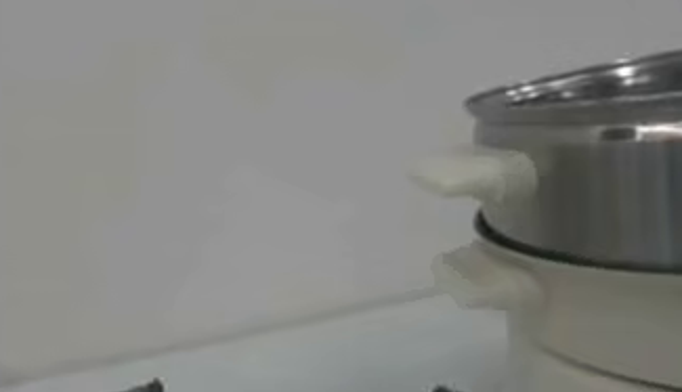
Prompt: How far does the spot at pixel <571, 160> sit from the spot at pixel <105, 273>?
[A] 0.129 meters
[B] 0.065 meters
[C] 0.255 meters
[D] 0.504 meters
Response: [D]

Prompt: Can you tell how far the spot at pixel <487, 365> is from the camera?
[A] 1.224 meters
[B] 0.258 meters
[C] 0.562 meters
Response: [C]

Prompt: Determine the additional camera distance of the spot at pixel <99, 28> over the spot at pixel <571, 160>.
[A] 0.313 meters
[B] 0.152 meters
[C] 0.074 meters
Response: [A]

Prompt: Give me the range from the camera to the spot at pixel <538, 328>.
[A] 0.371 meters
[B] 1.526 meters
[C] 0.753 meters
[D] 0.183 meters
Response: [A]

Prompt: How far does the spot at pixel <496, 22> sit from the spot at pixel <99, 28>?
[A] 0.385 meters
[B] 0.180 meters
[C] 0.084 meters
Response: [A]

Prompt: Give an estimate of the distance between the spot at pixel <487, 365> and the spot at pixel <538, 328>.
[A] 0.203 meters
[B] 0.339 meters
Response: [A]

